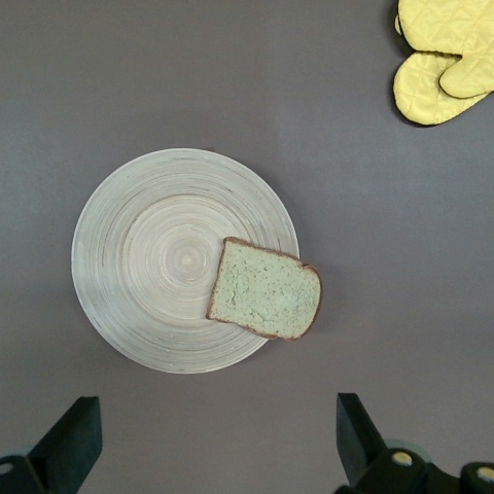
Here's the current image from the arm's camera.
Say how the jaws should travel, in their own frame, to arrive at the plate located at 183,259. Measure in mm.
left 78 mm, up 16 mm, forward 399 mm
